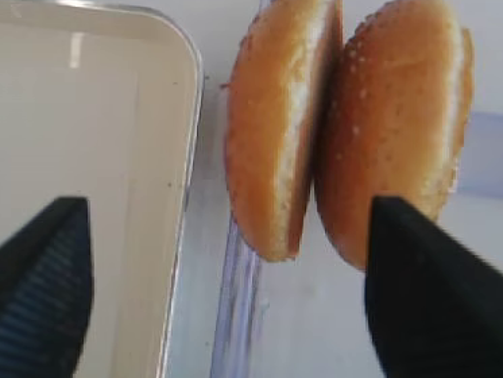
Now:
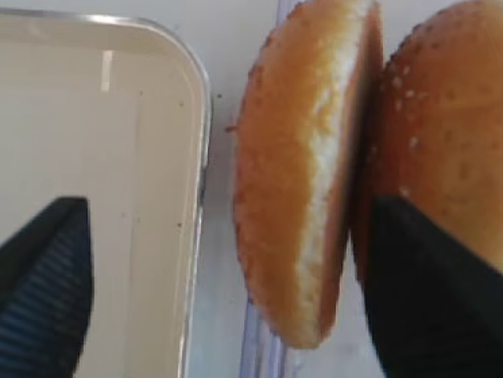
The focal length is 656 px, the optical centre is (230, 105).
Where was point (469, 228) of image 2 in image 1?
[401, 153]
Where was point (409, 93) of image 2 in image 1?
[361, 59]
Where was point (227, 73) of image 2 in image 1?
[214, 58]
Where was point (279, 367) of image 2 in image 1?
[250, 306]
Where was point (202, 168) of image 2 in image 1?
[193, 135]
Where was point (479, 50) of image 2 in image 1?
[412, 27]
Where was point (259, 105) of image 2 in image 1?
[249, 62]
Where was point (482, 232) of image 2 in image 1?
[410, 155]
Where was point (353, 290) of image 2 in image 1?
[314, 241]
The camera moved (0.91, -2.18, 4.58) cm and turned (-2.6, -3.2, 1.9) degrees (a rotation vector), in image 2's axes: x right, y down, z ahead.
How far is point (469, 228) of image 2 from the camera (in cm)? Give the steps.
In image 1: (401, 153)
Lens distortion: small
Without the rotation = (401, 153) rotated by (2.6, 3.2, -1.9) degrees = (441, 117)
Shift in y = 117 - 228 = -111 px
Pixels from centre = 117 - 105 = 12 px
Depth = (focal length * move down - pixels from centre * move ahead) / shift = (656 * (-2.18) - 12 * 4.58) / (-111) = (-1430.08 - 54.96) / (-111) = -1485.04 / (-111) = 13.4 cm
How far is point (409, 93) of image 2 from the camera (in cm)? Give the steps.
In image 1: (361, 59)
Lens distortion: small
Without the rotation = (361, 59) rotated by (2.6, 3.2, -1.9) degrees = (398, 23)
Shift in y = 23 - 93 = -70 px
Pixels from centre = 23 - 105 = -82 px
Depth = (focal length * move down - pixels from centre * move ahead) / shift = (656 * (-2.18) - (-82) * 4.58) / (-70) = (-1430.08 - (-375.56)) / (-70) = -1054.52 / (-70) = 15.1 cm
